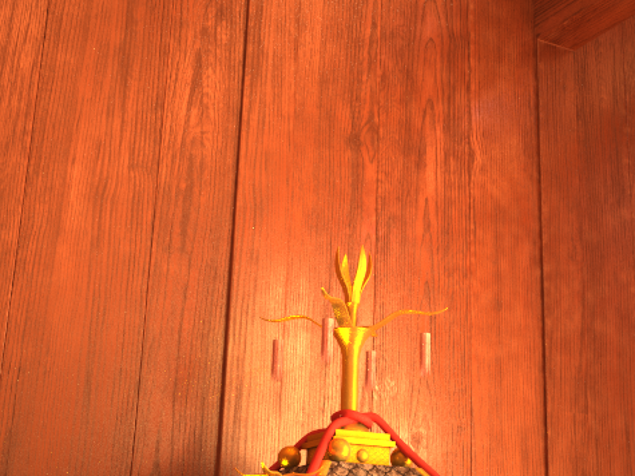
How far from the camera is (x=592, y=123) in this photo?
3.06 m

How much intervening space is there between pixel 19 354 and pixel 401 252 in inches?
34.5

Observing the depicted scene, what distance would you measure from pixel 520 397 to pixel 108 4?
1.27m

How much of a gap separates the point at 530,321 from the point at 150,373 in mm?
949

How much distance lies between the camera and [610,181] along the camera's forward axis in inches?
119

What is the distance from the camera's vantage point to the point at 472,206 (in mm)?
2803

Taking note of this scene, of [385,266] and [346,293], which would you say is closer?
[346,293]

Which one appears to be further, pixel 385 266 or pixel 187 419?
pixel 385 266

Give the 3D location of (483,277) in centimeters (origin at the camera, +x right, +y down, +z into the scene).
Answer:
(39, 9, 276)

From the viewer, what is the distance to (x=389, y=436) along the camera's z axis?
6.96 feet

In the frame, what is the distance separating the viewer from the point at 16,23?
7.85ft

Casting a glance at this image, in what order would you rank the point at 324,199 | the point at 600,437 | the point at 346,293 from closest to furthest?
the point at 346,293
the point at 324,199
the point at 600,437

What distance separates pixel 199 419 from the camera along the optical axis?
7.74 feet

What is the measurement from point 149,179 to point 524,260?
946 mm

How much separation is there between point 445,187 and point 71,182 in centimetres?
89

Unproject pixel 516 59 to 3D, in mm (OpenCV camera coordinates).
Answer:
(511, -458, 2990)

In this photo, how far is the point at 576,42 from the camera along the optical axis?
3035mm

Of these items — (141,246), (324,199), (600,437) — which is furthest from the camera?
(600,437)

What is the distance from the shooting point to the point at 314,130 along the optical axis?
2651 mm

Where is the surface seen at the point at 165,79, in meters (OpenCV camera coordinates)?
(-0.32, -0.33, 2.51)

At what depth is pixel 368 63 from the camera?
277 centimetres

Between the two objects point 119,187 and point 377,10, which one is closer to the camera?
point 119,187

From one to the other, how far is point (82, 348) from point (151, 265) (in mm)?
218
